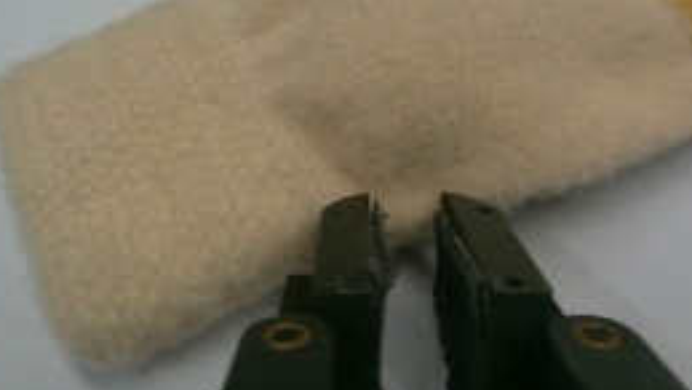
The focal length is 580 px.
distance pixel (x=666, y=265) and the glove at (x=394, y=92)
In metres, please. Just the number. 0.062
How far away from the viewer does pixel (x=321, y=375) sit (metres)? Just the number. 0.061
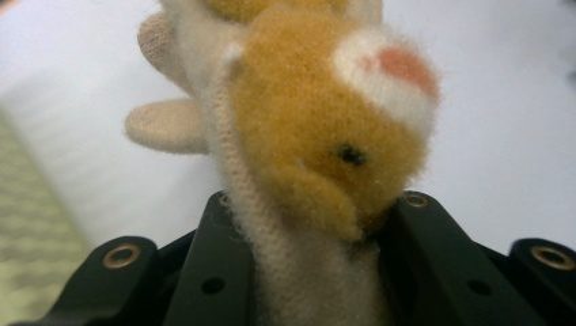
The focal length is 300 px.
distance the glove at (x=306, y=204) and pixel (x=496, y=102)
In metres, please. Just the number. 0.235
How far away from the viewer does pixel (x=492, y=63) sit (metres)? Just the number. 0.236
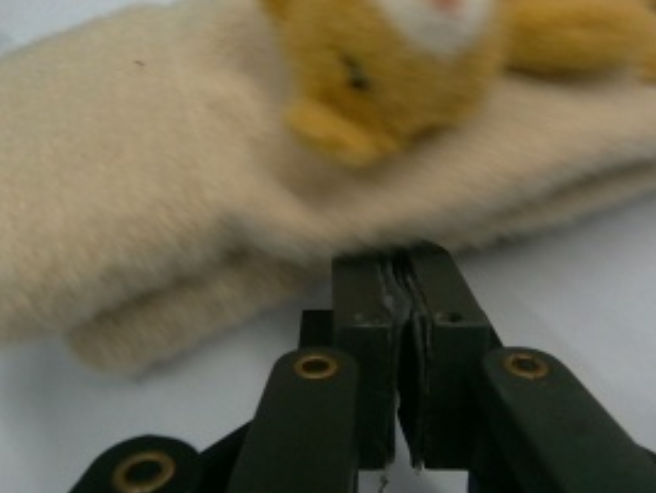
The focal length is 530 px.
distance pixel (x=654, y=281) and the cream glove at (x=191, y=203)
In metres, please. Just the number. 0.097
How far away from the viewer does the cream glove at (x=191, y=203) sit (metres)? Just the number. 0.090
